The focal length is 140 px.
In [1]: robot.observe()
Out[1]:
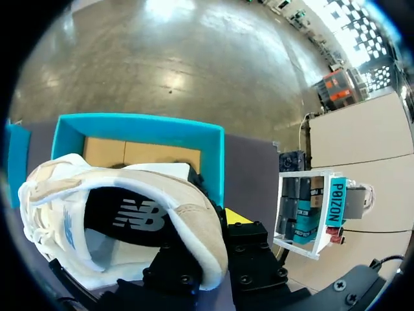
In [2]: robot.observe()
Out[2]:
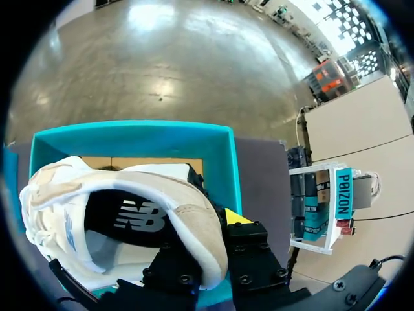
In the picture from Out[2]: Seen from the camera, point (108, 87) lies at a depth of 2.9 ft.
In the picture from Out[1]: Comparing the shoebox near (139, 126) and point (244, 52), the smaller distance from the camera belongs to the shoebox near (139, 126).
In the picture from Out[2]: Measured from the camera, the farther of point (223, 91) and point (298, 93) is point (298, 93).
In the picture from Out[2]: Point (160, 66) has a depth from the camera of 3.8 ft.
